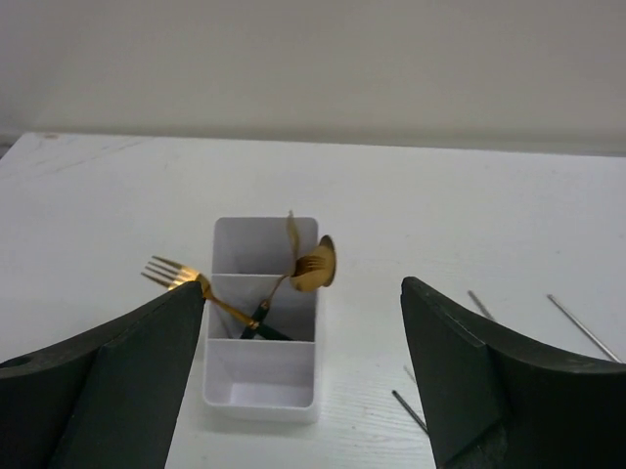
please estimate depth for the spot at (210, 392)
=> 0.327 m.
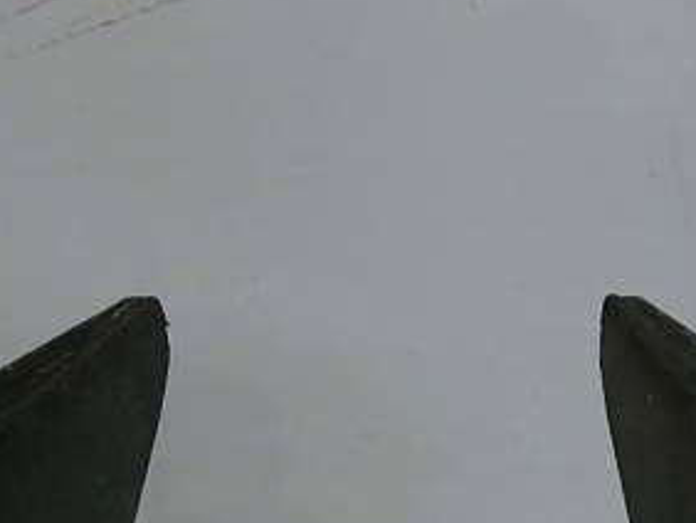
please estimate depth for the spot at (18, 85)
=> 0.440 m.
